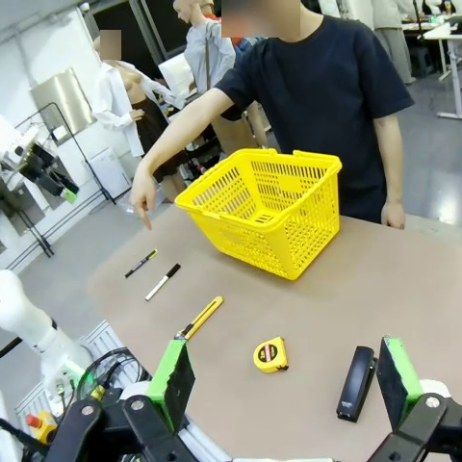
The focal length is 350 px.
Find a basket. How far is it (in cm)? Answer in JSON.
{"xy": [265, 206], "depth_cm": 99.7}
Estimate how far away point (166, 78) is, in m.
2.72
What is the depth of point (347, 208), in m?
0.99
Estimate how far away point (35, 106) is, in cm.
308.9
